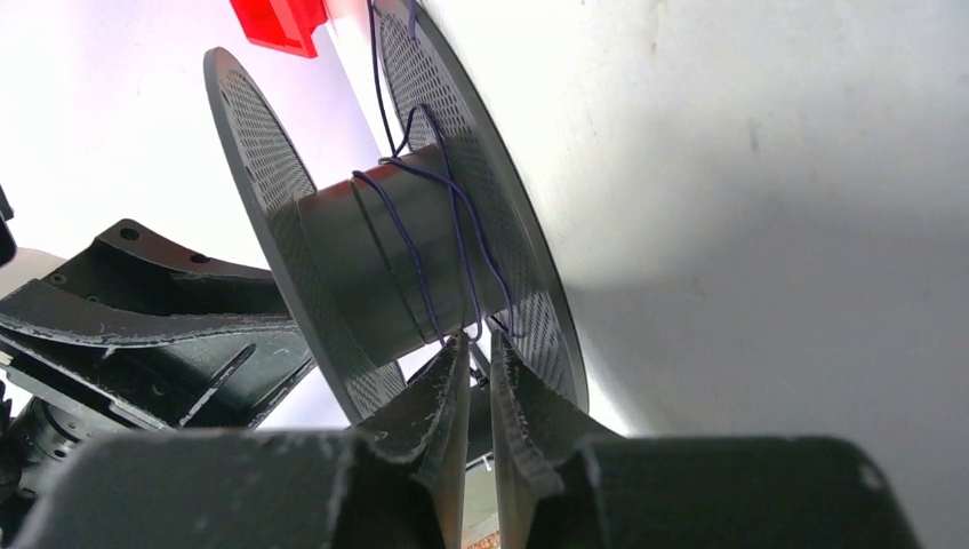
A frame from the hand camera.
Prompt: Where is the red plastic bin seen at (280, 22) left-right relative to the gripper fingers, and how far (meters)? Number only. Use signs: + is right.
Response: -0.182

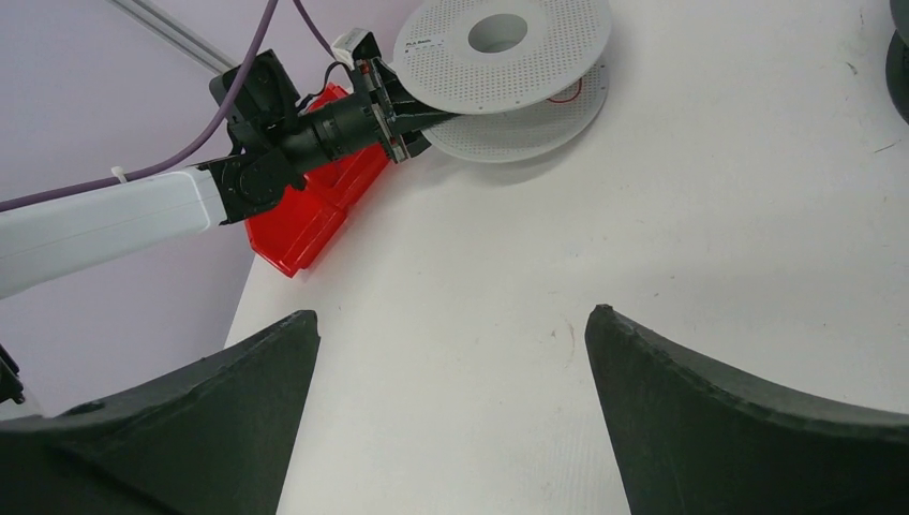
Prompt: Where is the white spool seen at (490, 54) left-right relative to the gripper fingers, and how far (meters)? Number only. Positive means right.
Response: 0.033

